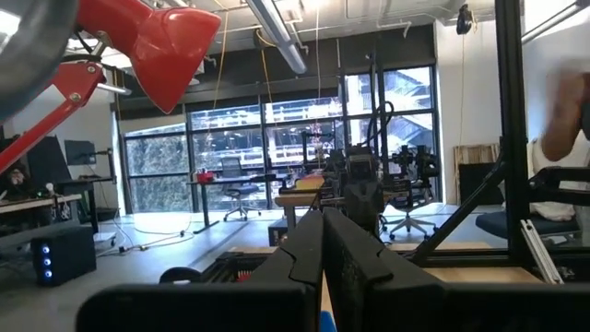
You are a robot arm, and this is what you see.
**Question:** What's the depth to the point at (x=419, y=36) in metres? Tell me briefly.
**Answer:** Close to 4.67 m.

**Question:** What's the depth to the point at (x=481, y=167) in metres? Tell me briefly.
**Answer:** Close to 4.37 m.

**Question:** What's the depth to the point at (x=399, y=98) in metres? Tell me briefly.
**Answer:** Close to 4.83 m.

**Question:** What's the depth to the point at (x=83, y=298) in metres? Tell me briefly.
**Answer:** Close to 2.61 m.

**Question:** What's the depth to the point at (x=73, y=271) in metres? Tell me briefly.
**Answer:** Close to 3.08 m.

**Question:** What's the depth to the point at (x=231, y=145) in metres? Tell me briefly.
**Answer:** Close to 5.22 m.

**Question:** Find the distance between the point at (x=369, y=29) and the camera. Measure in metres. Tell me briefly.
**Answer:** Approximately 4.66 m.

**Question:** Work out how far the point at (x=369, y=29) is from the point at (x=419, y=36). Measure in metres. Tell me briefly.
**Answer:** roughly 0.81 m

